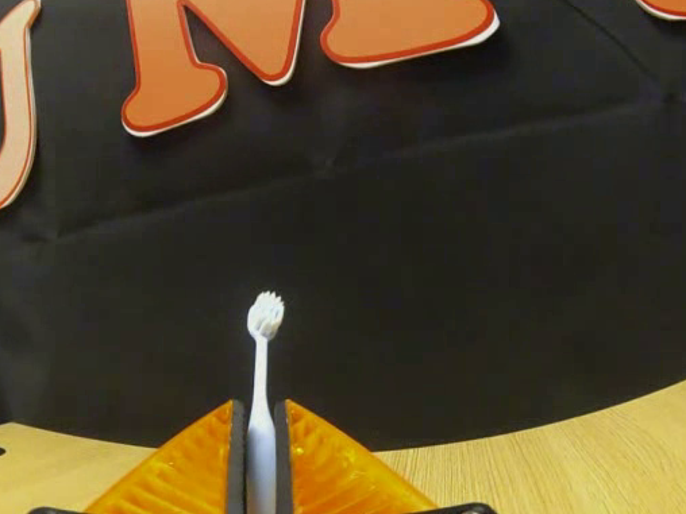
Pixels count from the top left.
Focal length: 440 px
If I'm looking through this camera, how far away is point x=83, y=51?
13.9in
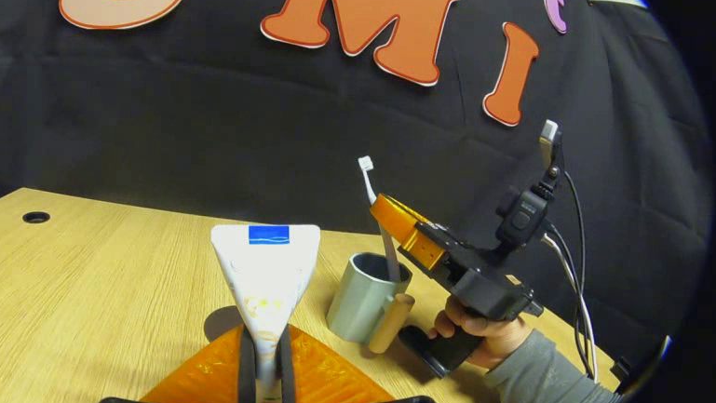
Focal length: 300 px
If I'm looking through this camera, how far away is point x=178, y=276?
15.0in
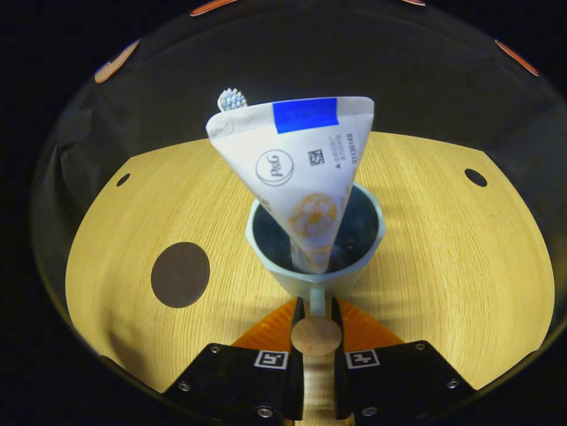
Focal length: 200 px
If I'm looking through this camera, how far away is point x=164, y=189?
14.0in
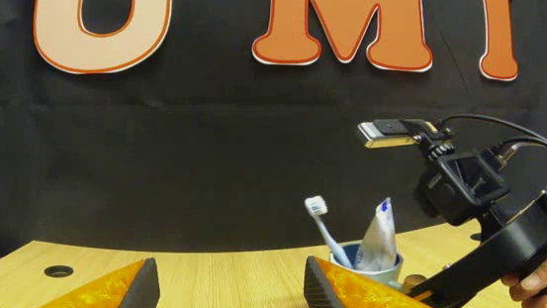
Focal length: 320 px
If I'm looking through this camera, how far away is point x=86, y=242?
23.6in
